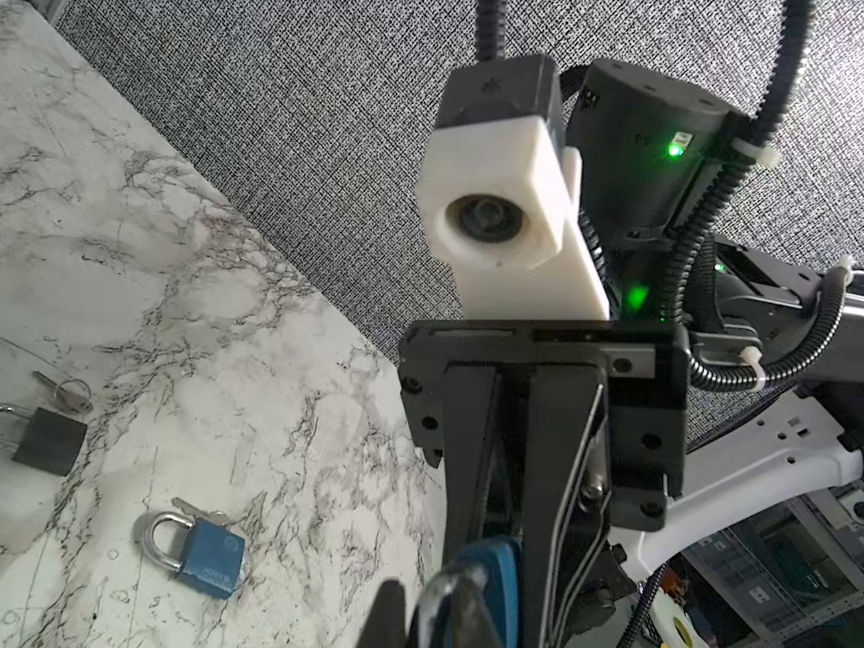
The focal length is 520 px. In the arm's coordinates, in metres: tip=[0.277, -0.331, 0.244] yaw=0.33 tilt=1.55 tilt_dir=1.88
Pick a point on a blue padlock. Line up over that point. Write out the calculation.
Blue padlock: pixel (208, 566)
Where the gripper would land: (419, 613)
Error right in the picture: about 0.038 m, ignoring height (the point only appears left of the landing spot because of the viewpoint)
Error up in the picture: about 0.152 m
Picture right, in the arm's axes = (cos(yaw), sin(yaw)) = (cos(0.33), sin(0.33)) = (0.946, 0.324)
Picture up, in the arm's axes = (-sin(yaw), cos(yaw)) = (-0.324, 0.946)
Move = error right * picture right + error up * picture up = 0.038 * (0.946, 0.324) + 0.152 * (-0.324, 0.946) = (-0.013, 0.156) m
Goal = tip + move = (0.277, -0.331) + (-0.013, 0.156) = (0.264, -0.175) m
Distance to move = sqrt((-0.013)^2 + 0.156^2) = 0.157 m
Lined up before the move (within 0.02 m)? 0.157 >= 0.02, so no
